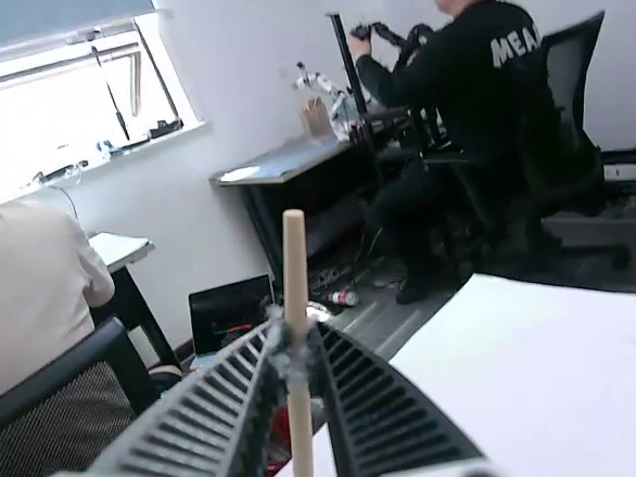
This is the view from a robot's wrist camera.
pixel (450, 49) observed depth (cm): 139.9
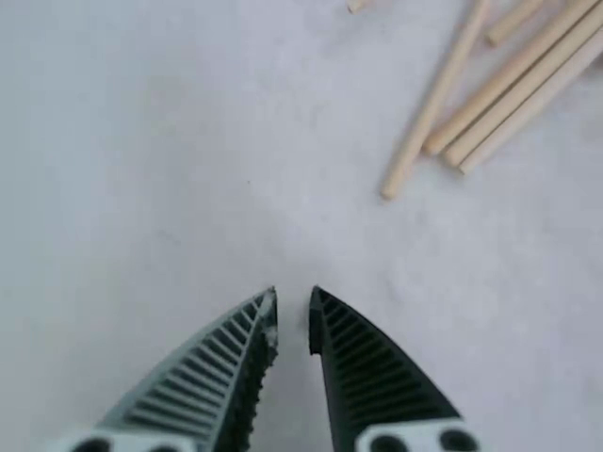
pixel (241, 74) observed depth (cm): 16.6
